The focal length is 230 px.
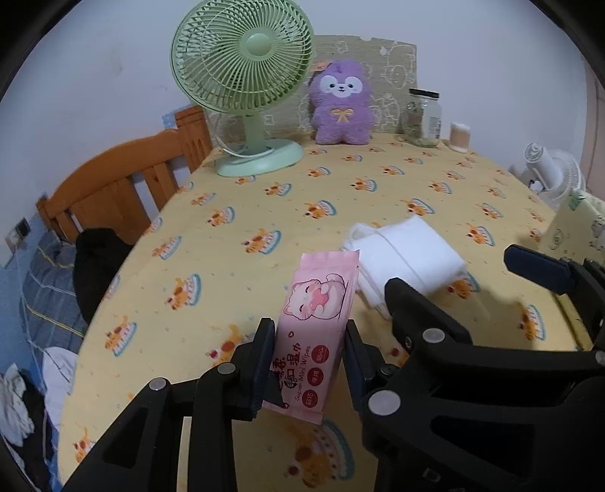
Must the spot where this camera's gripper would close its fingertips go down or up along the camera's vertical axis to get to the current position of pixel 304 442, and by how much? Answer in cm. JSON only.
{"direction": "down", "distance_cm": 6.0}

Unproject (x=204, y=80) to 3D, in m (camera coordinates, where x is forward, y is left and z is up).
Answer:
(0.207, 0.129, 0.237)

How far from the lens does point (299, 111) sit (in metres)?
0.491

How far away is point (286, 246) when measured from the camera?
214mm

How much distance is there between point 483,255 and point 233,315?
0.767ft

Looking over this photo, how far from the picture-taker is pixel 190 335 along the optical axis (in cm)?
15.2

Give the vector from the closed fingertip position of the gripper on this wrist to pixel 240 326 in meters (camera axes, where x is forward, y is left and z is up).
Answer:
(0.026, 0.045, -0.008)

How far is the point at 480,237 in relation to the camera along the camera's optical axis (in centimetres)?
20.0

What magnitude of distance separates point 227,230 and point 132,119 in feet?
1.887

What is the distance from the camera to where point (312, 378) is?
0.096 m

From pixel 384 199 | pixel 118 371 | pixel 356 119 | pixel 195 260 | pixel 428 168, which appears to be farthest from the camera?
pixel 356 119

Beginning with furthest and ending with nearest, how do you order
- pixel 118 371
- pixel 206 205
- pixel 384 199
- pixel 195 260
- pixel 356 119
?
pixel 356 119, pixel 206 205, pixel 384 199, pixel 195 260, pixel 118 371

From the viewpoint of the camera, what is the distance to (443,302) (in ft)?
0.495

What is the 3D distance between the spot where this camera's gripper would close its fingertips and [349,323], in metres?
0.035

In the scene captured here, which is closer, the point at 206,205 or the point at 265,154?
the point at 206,205

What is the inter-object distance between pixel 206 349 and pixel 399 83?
0.673 metres

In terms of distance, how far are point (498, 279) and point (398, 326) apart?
6.33 inches

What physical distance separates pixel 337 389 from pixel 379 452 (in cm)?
7.9

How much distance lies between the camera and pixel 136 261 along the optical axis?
0.223m

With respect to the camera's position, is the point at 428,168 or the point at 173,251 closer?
the point at 173,251

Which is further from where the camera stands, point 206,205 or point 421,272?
point 206,205

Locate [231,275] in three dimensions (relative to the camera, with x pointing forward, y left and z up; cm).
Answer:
(19.3, 6.2, -0.9)

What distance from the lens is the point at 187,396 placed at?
2.56 inches

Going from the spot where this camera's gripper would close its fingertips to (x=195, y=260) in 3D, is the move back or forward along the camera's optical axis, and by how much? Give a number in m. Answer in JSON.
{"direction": "forward", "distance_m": 0.081}

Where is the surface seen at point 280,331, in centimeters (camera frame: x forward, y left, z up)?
(11.6, 1.3, -3.4)

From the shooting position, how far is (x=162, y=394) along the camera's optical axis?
0.189ft

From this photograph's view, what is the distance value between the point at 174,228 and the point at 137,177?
49.8cm
